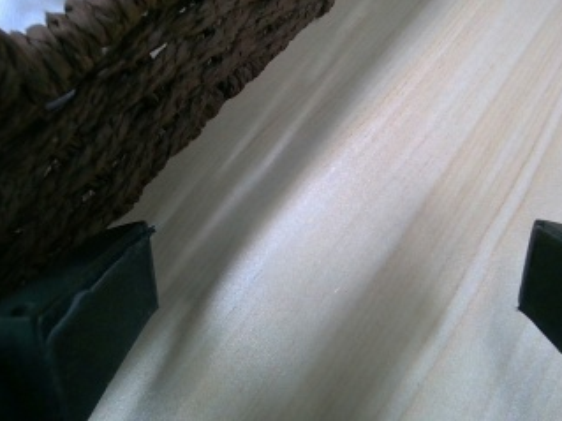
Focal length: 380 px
I'd like the distance from the camera to point (303, 388). (in millimeters) Return JSON.
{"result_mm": 106}

am i right that point (187, 361) is further from camera than point (296, 29)
Return JSON.
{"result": false}

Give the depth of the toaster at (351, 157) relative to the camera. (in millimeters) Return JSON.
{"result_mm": null}

How far is the basket at (32, 131) from me, looking through this camera in millimeters? Return JSON.
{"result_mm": 80}

